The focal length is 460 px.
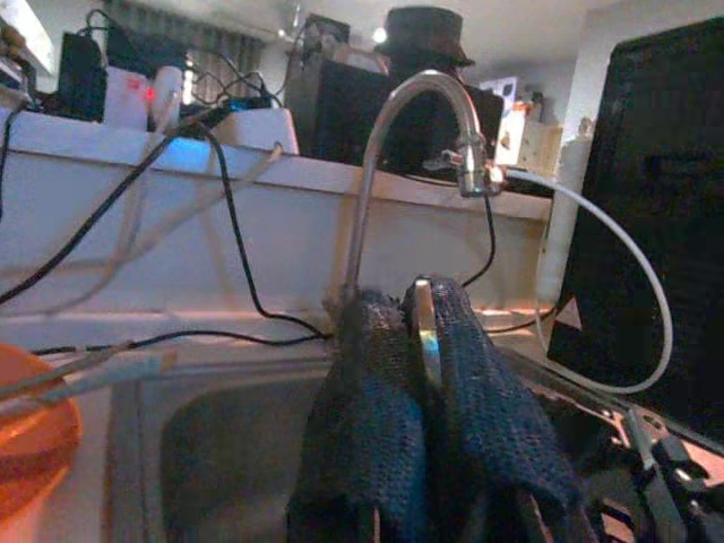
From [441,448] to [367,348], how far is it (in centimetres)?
1.8

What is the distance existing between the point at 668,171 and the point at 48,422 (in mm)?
640

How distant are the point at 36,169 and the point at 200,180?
0.475ft

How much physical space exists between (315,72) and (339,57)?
4.1cm

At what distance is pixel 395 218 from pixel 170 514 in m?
0.432

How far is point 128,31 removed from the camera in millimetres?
472

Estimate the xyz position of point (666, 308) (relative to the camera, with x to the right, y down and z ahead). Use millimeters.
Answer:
(303, 30, 451)

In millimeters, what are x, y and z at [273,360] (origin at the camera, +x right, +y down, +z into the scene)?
(-103, 93, 514)

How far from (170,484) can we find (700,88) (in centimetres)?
62.2

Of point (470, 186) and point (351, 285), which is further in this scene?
point (351, 285)

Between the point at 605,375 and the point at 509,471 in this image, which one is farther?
the point at 605,375

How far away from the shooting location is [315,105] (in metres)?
0.625

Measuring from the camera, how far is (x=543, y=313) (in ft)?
2.168

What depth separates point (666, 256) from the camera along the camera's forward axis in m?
0.513

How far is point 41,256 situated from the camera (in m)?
0.422

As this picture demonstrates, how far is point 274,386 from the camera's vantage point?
48.8cm

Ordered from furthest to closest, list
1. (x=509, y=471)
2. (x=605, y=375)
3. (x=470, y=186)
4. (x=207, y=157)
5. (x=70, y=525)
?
1. (x=605, y=375)
2. (x=207, y=157)
3. (x=470, y=186)
4. (x=70, y=525)
5. (x=509, y=471)

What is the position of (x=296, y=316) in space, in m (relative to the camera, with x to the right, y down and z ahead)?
(-0.084, 0.048, 0.573)

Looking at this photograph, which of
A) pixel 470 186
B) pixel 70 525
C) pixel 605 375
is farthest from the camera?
pixel 605 375

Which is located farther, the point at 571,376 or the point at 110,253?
the point at 571,376

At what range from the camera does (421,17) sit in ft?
2.230

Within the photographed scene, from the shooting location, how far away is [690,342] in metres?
0.497

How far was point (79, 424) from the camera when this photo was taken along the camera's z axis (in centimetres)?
33.8
